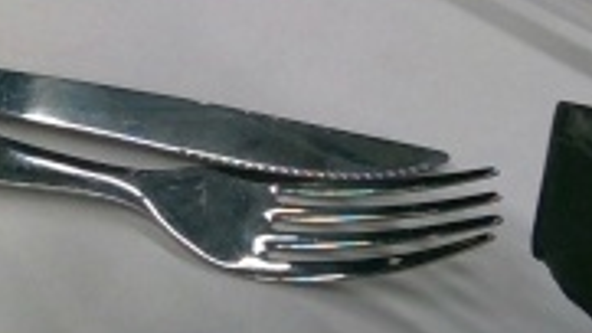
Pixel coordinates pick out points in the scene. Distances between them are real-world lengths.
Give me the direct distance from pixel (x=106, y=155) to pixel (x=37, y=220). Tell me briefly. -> approx 2.0 centimeters
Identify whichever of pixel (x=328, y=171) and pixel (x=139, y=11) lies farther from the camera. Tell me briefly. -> Pixel (x=139, y=11), by depth.
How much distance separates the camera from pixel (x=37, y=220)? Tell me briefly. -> About 13.8 centimeters.
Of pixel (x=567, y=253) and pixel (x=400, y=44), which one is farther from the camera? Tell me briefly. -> Pixel (x=400, y=44), by depth.
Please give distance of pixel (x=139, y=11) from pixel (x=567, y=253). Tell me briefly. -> Best guess: 11.8 centimeters.
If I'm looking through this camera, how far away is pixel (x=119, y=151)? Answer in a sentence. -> It's 14.9 centimeters away.
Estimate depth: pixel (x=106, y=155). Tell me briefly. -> Roughly 14.8 centimeters.
